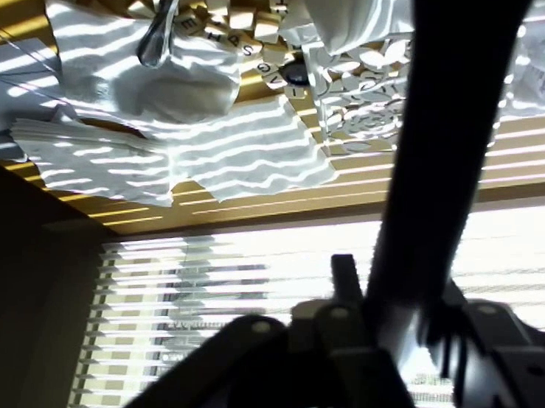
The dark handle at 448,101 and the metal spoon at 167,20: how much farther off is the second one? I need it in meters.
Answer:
0.344
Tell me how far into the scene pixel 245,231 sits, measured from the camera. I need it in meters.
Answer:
0.819
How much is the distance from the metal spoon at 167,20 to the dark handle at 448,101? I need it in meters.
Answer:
0.385
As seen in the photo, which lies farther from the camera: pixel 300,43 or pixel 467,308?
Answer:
pixel 300,43
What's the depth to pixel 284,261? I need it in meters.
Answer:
0.775
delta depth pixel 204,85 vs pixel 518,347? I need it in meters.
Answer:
0.396
